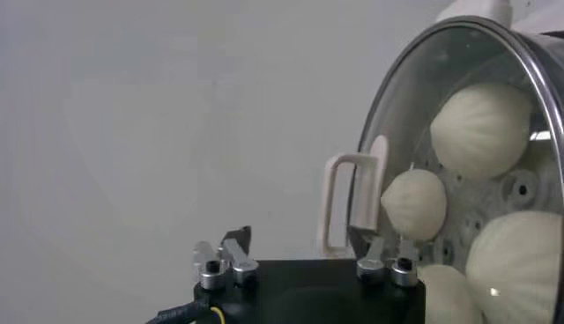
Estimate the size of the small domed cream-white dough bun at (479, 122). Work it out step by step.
Actual size ≈ 7.3 cm
Edges: (474, 179), (484, 84)
Size in pixels = √((484 − 474)² + (179 − 84)²) = 96 px
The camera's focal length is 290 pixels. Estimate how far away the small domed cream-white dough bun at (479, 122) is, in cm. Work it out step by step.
Depth = focal length × actual size ÷ size in pixels = 290 × 7.3 ÷ 96 = 22.1 cm
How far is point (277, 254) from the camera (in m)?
0.560
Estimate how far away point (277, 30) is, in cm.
54.3
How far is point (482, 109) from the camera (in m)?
0.210
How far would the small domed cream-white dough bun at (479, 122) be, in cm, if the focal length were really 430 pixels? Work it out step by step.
Depth = focal length × actual size ÷ size in pixels = 430 × 7.3 ÷ 96 = 32.7 cm
